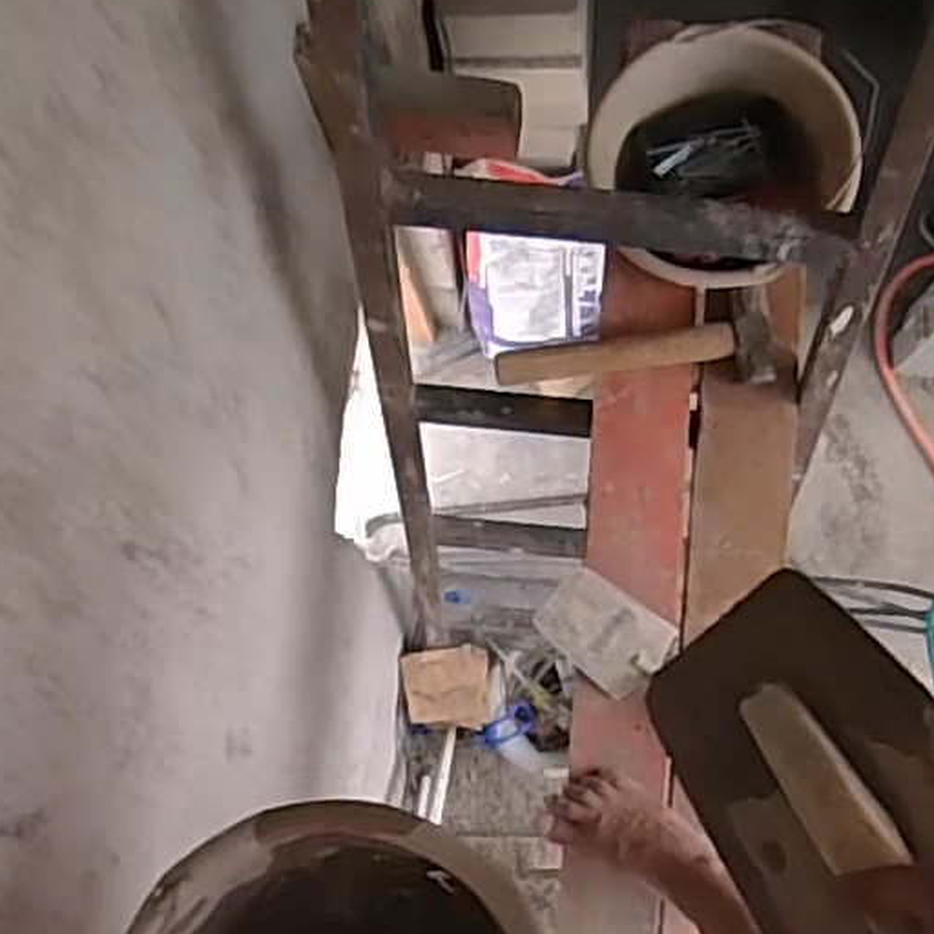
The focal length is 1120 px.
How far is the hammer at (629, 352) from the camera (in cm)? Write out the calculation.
Edge pixels: (500, 385), (773, 324)
Real size parallel to the image plane ≈ 29.5 cm
Apparent size = √((773 - 500)² + (385 - 324)²) = 280 px
Distance = focal length · real size / apparent size = 1120 · 29.5 / 280 = 118.0 cm
